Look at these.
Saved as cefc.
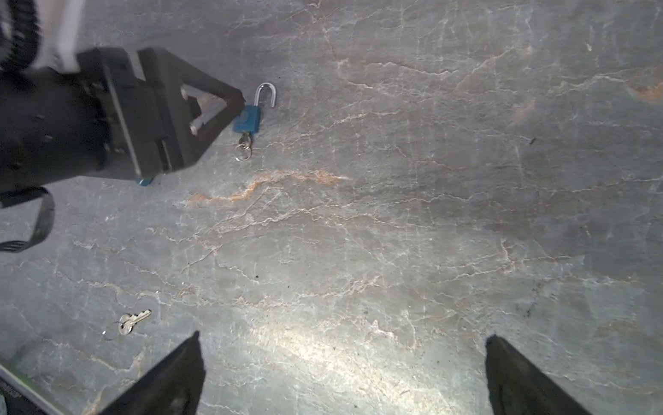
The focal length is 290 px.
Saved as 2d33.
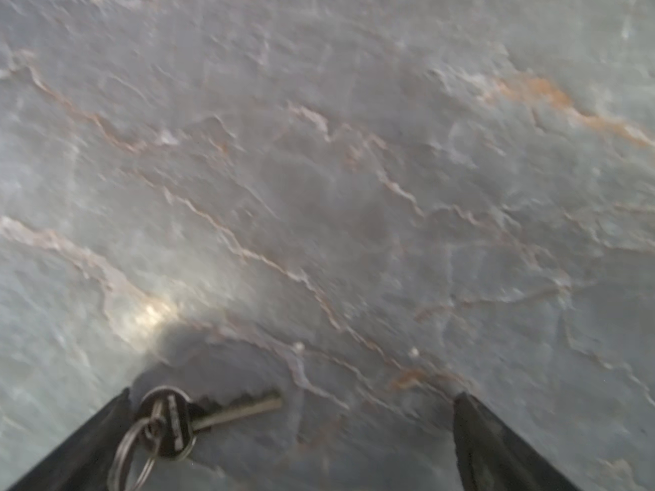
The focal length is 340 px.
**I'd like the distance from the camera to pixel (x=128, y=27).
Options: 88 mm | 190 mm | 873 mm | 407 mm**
88 mm

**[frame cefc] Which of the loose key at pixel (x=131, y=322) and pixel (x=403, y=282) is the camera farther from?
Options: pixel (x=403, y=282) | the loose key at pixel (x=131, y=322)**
the loose key at pixel (x=131, y=322)

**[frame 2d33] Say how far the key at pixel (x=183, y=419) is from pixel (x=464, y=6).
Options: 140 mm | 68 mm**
140 mm

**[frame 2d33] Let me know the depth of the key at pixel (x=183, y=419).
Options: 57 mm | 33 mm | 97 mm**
97 mm

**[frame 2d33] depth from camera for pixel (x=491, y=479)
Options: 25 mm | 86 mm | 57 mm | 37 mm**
86 mm

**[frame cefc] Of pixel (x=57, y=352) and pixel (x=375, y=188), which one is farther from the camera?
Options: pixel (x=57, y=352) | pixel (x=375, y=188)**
pixel (x=57, y=352)

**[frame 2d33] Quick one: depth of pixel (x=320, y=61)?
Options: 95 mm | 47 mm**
95 mm

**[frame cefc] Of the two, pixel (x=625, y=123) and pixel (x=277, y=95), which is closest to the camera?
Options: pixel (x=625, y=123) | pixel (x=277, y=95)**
pixel (x=625, y=123)

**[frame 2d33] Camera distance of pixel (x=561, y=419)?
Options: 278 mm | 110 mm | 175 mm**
110 mm

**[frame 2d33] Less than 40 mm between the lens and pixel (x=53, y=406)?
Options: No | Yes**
No

